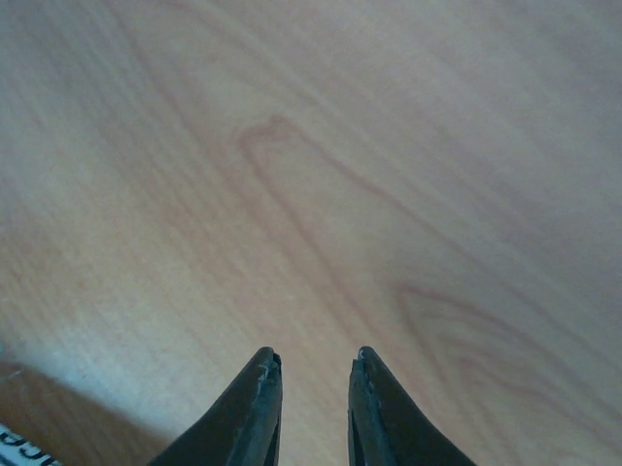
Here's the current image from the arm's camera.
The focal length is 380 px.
- Is the point at (386, 89) nearer than 40 centimetres to the camera or not?
- Yes
- i need the depth for the point at (350, 142)
Report lengths in centimetres. A rough figure will do.
- It's about 16 centimetres away.
- Depth reading at the point at (535, 314)? Report lengths in centimetres. A rough figure will do.
- 15 centimetres.
- depth of the point at (36, 450)
Report lengths in centimetres. A rough figure will do.
- 14 centimetres, roughly.
- Distance of the point at (36, 450) relative to the point at (86, 341)? Report lengths in centimetres. A rough figure will do.
- It's about 4 centimetres.
- What's the distance to the point at (309, 209) from the camera position? Report lengths in centimetres. A rough figure will do.
- Somewhere near 16 centimetres.
- What's the camera's distance to the point at (436, 52)? Report lengths in centimetres. A rough figure will do.
- Somewhere near 17 centimetres.
